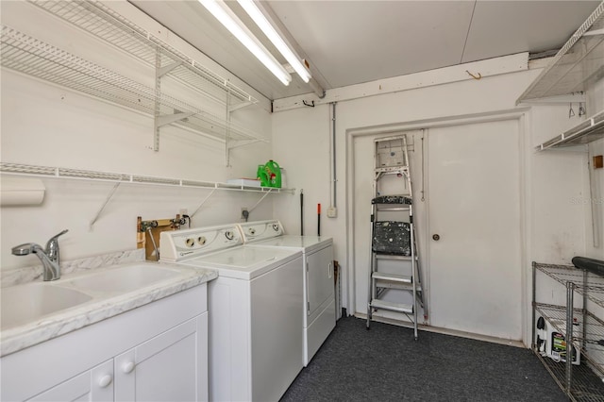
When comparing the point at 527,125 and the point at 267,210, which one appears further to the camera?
the point at 267,210

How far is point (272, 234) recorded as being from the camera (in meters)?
2.69

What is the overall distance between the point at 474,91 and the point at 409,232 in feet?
4.82

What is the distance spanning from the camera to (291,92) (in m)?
3.00

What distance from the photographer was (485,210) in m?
2.54

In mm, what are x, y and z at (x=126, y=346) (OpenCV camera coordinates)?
(-691, 575, 1006)

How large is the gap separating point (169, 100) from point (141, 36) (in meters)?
0.42

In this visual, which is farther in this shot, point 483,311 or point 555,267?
point 483,311

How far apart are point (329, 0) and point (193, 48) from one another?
3.83 ft

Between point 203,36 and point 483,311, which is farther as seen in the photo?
point 483,311

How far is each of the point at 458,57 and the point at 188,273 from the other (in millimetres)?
2806

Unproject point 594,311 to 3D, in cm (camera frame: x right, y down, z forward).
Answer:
(227, 86, 198)

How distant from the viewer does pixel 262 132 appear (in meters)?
3.09

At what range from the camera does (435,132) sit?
2.71 metres

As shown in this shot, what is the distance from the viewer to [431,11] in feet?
5.79

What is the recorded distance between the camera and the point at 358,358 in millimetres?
2154

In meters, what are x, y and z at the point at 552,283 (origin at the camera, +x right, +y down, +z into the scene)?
(2.13, 0.70, 2.17)

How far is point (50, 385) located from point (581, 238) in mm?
3367

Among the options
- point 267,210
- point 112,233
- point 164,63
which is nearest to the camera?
point 112,233

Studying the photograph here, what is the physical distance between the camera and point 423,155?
2.75 m

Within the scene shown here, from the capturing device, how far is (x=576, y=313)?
205cm

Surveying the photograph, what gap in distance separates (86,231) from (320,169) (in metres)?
2.19

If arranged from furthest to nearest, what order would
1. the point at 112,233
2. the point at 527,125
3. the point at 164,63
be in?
1. the point at 527,125
2. the point at 164,63
3. the point at 112,233
